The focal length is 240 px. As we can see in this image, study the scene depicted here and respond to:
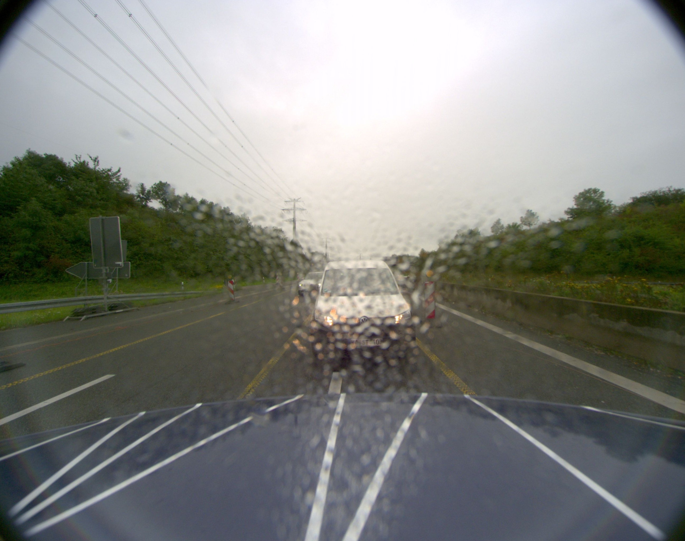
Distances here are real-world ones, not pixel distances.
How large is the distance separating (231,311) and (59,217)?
31.8 meters

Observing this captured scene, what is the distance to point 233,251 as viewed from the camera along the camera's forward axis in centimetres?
4006

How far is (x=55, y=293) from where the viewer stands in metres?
20.2

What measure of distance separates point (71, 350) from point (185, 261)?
92.8 ft

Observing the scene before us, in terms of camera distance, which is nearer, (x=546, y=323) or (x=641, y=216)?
(x=546, y=323)

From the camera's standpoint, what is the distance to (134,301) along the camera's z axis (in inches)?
482

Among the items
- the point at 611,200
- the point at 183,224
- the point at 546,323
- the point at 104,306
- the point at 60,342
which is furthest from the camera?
the point at 611,200

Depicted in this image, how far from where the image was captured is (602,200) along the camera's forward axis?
53.0 m

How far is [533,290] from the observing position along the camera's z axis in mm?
7523

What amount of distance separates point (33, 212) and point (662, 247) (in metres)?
75.4

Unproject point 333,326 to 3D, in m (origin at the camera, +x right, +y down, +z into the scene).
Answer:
(-0.15, 0.81, 3.68)

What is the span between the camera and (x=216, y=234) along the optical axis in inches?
1710

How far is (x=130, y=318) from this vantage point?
941 centimetres

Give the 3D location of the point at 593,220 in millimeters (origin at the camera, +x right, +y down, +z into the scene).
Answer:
(49909, -10444, 48113)

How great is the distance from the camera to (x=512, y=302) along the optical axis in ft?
22.6

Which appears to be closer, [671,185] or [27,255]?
[27,255]

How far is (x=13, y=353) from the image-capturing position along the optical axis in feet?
17.9

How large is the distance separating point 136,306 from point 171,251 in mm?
21055

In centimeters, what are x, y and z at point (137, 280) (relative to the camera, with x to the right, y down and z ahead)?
(-2165, 80, 2529)

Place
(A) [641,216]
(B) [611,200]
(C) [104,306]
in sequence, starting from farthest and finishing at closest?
(B) [611,200]
(A) [641,216]
(C) [104,306]

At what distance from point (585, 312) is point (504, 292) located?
12.9 feet

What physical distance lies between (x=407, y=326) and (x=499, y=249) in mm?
64920

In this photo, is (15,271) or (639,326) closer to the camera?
(639,326)
